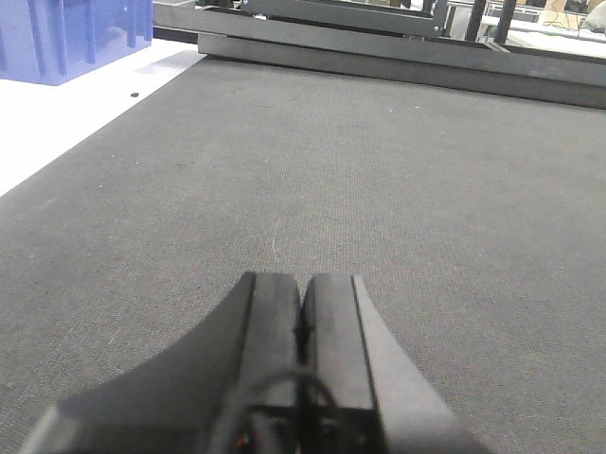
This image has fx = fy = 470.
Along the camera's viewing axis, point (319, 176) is 20 in out.
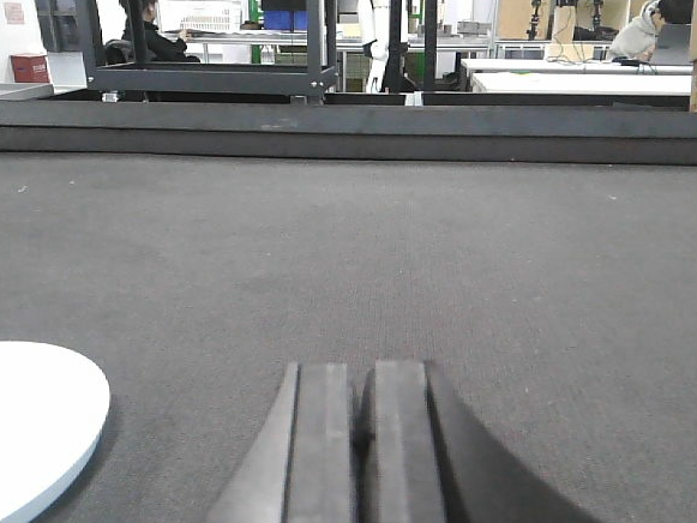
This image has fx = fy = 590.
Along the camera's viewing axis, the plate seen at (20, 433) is 14 in out.
